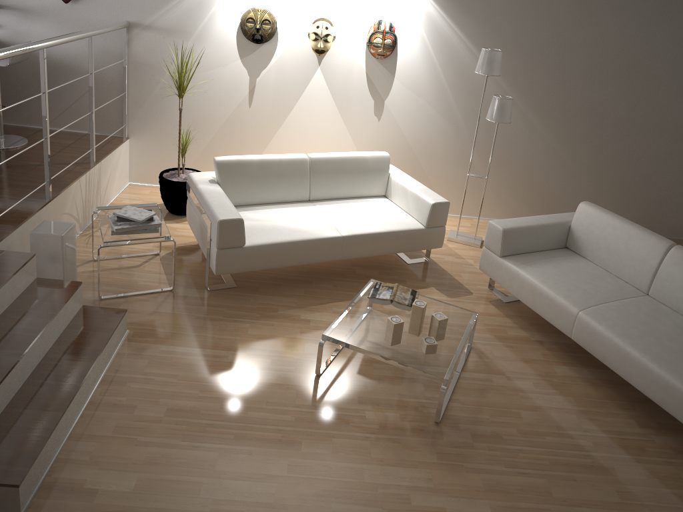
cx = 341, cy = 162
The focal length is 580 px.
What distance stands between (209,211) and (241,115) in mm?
1742

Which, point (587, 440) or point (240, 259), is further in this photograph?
point (240, 259)

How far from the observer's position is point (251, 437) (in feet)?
8.93

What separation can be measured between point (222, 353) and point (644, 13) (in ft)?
14.6

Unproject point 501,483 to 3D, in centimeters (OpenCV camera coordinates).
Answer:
(72, 145, 264)

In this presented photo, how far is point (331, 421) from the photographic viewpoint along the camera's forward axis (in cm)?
288

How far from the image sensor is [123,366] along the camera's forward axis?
3.09m

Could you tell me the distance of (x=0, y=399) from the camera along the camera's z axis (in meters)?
2.48

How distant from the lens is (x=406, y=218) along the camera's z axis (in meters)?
4.44

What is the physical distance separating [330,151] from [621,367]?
305cm

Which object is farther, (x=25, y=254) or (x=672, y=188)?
(x=672, y=188)

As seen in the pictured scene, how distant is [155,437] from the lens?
2.66m

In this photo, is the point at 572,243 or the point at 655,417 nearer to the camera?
the point at 655,417

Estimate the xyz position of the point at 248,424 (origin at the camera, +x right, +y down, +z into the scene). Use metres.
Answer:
(-0.45, 1.26, 2.80)

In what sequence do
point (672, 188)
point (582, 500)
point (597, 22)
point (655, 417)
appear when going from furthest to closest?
point (672, 188), point (597, 22), point (655, 417), point (582, 500)

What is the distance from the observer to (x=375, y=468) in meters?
2.64

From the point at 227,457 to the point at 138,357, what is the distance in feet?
2.85

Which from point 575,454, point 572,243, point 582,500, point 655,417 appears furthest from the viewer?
point 572,243

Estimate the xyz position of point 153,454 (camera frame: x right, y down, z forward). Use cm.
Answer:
(-83, 128, 257)

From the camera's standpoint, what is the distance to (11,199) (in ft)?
12.6

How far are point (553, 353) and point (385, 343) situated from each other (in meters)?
1.23

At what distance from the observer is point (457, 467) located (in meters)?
2.69

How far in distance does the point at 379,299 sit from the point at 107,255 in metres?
2.04
